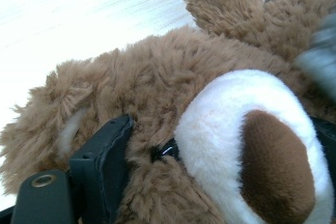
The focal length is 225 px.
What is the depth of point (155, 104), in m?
0.10
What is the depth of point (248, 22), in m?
0.15
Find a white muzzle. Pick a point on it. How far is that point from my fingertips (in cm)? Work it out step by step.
Where the fingertips would meet: at (217, 132), depth: about 11.2 cm
White muzzle: at (221, 123), depth: about 7.7 cm
Forward = object depth - fingertip depth = 7.7 - 11.2 = -3.5 cm
Right of the fingertips: about -0.2 cm
Down from the fingertips: about -0.5 cm
Distance = sqrt(forward^2 + right^2 + down^2) = sqrt((-3.5)^2 + (-0.2)^2 + (-0.5)^2) = 3.5 cm
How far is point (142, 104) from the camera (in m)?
0.10
